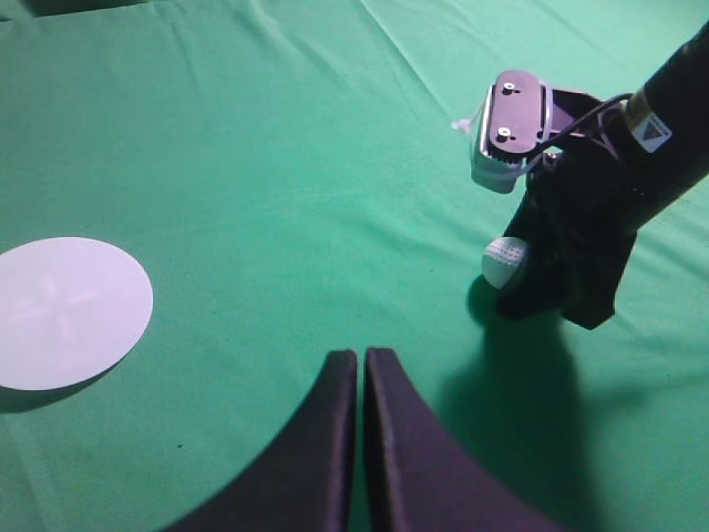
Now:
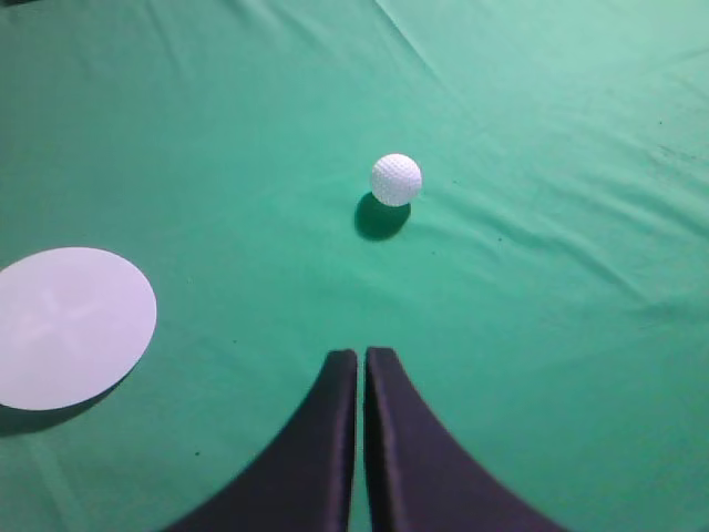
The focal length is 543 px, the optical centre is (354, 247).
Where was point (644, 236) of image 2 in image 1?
[638, 271]
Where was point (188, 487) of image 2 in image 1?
[168, 479]
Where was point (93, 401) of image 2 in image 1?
[80, 386]
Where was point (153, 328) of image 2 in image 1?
[147, 320]
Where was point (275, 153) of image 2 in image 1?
[282, 166]
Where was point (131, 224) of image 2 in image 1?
[135, 221]
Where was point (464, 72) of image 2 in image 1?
[470, 108]
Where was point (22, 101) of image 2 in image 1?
[42, 100]
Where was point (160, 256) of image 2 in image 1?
[161, 253]
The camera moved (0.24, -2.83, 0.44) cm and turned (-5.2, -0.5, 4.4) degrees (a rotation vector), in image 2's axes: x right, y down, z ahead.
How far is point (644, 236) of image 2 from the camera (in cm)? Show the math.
In image 1: (638, 271)
Lens distortion: small
Without the rotation = (638, 271) rotated by (5.2, 0.5, -4.4) degrees = (644, 200)
Shift in y = 200 - 236 = -36 px
Pixels from centre = 200 - 247 = -47 px
Depth = (focal length · move down - pixels from centre · move ahead) / shift = (543 · (-2.83) - (-47) · 0.44) / (-36) = (-1536.69 - (-20.68)) / (-36) = -1516.01 / (-36) = 42.1 cm
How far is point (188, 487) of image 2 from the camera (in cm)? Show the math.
In image 1: (168, 479)
Lens distortion: small
Without the rotation = (168, 479) rotated by (5.2, 0.5, -4.4) degrees = (195, 435)
Shift in y = 435 - 487 = -52 px
Pixels from centre = 435 - 247 = 188 px
Depth = (focal length · move down - pixels from centre · move ahead) / shift = (543 · (-2.83) - 188 · 0.44) / (-52) = (-1536.69 - 82.72) / (-52) = -1619.41 / (-52) = 31.1 cm
